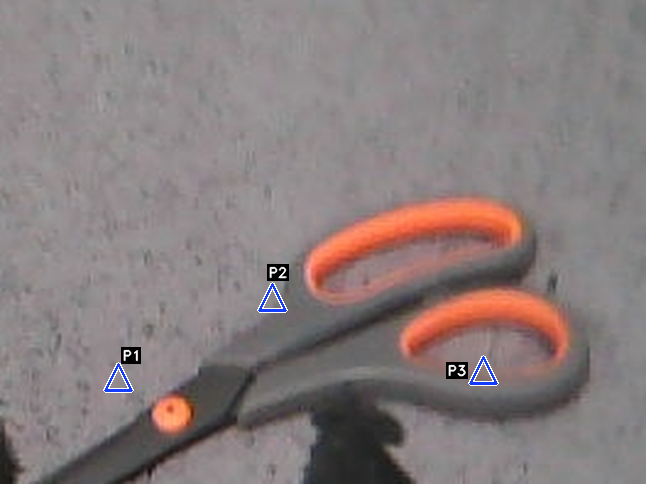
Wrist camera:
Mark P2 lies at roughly 35.4 cm from the camera.
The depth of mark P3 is 33.4 cm.
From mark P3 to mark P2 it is 6.3 cm.
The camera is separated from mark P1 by 32.9 cm.
